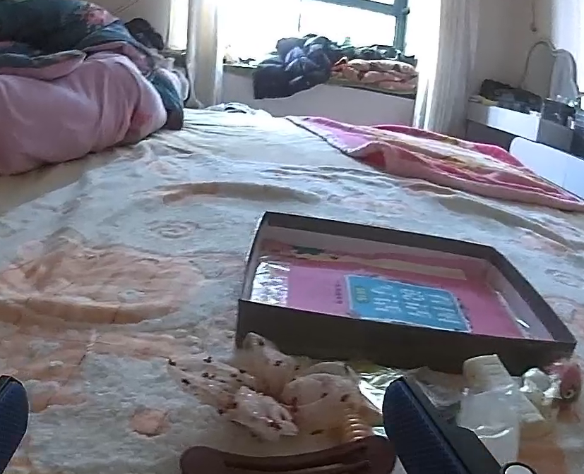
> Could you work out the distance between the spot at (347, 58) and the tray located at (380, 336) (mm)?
Roughly 3017mm
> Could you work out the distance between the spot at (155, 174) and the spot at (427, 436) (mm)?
Roughly 750mm
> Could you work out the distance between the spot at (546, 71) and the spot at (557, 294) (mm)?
Roughly 2989mm
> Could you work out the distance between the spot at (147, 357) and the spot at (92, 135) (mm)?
Roughly 686mm
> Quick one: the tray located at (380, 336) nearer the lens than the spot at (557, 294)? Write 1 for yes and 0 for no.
1
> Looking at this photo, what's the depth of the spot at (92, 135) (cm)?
Roughly 81.9cm
